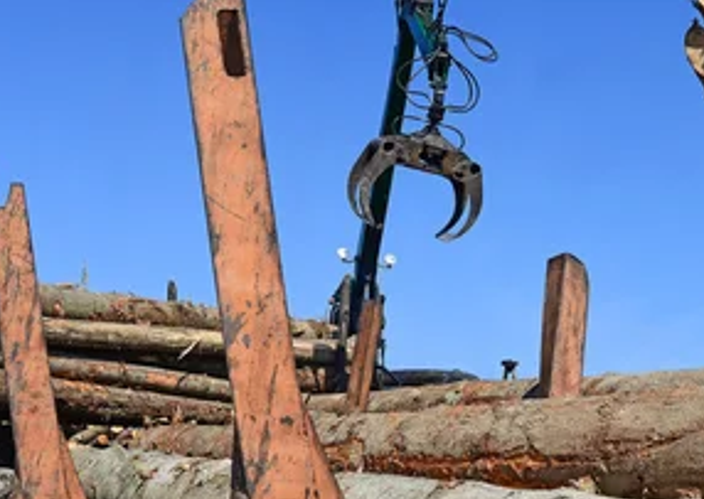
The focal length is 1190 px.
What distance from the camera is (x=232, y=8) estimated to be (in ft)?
14.5

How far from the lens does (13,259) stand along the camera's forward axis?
6900 mm

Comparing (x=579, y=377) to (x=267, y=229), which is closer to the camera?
(x=267, y=229)

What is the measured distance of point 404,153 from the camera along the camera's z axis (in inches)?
391

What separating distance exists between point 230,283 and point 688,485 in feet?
6.26

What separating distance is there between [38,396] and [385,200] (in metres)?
5.93

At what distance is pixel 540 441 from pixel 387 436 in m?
1.54

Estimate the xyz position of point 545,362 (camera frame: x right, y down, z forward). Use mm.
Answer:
(1038, 609, 6297)

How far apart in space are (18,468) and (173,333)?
4.49 metres

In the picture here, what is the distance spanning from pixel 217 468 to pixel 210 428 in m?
2.14

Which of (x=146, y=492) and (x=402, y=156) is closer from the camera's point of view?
(x=146, y=492)

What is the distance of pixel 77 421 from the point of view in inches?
426

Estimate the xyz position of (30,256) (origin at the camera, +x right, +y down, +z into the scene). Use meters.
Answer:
(-1.79, 0.05, 6.93)

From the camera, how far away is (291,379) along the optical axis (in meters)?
4.15

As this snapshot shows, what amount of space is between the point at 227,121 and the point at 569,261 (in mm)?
2748

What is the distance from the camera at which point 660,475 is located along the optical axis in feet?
15.0

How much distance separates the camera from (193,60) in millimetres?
4337

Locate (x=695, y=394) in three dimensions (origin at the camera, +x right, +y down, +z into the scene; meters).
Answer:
(1.40, 0.59, 4.71)

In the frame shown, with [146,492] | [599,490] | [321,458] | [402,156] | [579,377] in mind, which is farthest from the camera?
[402,156]

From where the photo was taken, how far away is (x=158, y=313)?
11204mm

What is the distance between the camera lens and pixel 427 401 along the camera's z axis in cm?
819

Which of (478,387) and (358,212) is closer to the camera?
(478,387)

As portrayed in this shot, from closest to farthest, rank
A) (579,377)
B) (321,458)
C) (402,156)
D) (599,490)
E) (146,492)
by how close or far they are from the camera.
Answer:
1. (321,458)
2. (599,490)
3. (579,377)
4. (146,492)
5. (402,156)
